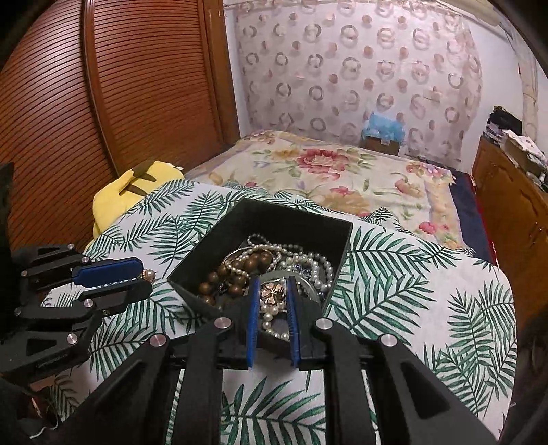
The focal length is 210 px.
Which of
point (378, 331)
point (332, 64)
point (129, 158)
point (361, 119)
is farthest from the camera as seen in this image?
point (361, 119)

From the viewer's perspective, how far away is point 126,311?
199mm

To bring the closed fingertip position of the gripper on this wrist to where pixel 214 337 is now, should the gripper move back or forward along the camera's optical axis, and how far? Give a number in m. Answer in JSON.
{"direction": "back", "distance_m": 0.059}

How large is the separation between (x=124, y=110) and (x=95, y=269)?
893 millimetres

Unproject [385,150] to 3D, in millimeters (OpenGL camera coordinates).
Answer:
(918, 660, -1450)

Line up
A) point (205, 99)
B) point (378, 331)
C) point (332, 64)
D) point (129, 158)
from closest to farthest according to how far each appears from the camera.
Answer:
1. point (378, 331)
2. point (129, 158)
3. point (205, 99)
4. point (332, 64)

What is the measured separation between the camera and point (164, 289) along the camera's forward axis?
0.223 metres

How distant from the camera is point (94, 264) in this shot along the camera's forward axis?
0.113m

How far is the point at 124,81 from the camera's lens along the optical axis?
1.792 feet

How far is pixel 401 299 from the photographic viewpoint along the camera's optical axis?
183mm

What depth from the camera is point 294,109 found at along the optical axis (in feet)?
5.960

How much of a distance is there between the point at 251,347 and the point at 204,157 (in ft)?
4.181

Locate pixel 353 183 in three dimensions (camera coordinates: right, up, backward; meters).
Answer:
(0.360, 0.211, -0.882)

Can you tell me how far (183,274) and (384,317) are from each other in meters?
0.197

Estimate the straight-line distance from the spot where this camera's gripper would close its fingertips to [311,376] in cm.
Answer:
9.2

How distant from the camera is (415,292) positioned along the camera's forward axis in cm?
18.4

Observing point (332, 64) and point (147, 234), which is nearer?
point (147, 234)

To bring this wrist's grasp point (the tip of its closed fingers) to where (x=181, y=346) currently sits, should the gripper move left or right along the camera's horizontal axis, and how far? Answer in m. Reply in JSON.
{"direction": "left", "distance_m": 0.037}

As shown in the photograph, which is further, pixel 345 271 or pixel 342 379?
pixel 345 271

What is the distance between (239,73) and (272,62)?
0.390 metres

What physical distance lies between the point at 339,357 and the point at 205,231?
0.264m

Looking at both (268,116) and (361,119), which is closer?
(361,119)

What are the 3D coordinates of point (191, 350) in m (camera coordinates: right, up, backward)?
(-0.029, -0.042, -0.062)

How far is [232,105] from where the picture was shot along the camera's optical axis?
189.2cm

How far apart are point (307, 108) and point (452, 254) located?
1963mm

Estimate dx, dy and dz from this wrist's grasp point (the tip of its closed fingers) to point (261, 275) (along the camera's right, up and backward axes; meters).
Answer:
(-0.013, -0.006, -0.072)

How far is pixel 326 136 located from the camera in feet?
6.114
